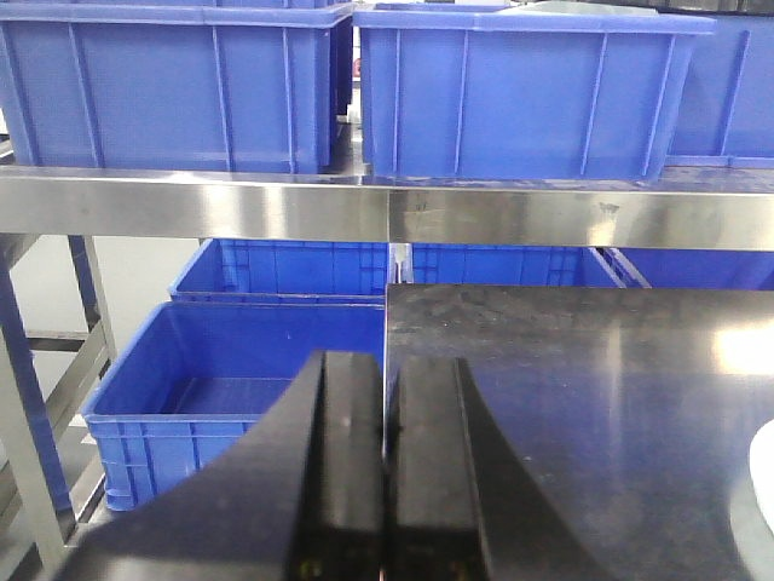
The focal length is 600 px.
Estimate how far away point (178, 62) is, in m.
0.59
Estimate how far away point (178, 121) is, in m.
0.61
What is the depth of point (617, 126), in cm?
61.9
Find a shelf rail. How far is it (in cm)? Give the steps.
Pixel: (363, 208)
Edge pixels: (386, 241), (387, 186)
Apparent size = √((387 - 386)² + (241 - 186)²) = 55 px
True size ≈ 5.7 cm
Distance from the camera = focal length · true size / apparent size = 600 · 5.7 / 55 = 62.2 cm
